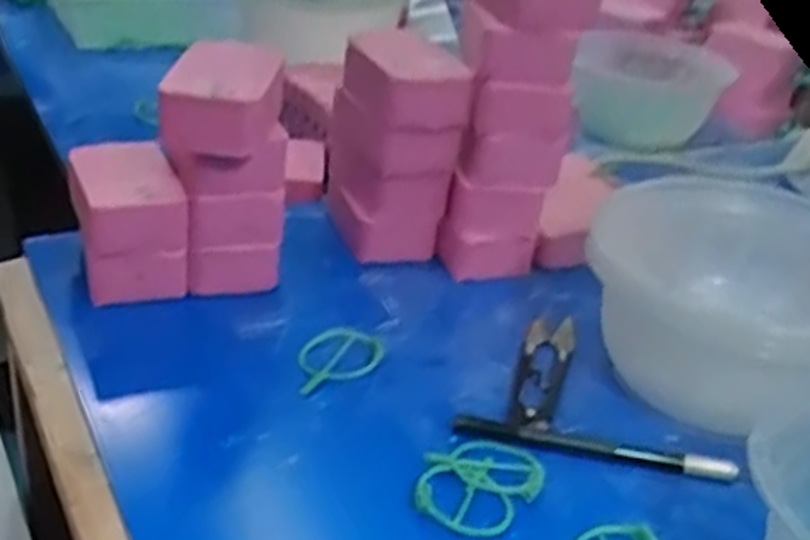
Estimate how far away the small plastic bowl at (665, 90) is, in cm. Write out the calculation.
Opposite edges: (571, 78), (737, 78)
True size parallel to the image plane: about 13.0 cm
Apparent size = 737 - 571 = 166 px
Focal length: about 980 px
Distance = focal length * true size / apparent size = 980 * 13.0 / 166 = 76.7 cm
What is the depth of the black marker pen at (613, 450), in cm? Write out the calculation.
Opposite edges: (453, 419), (739, 473)
True size parallel to the image plane: about 12.0 cm
Apparent size = sqrt((739 - 453)^2 + (473 - 419)^2) = 291 px
Distance = focal length * true size / apparent size = 980 * 12.0 / 291 = 40.4 cm
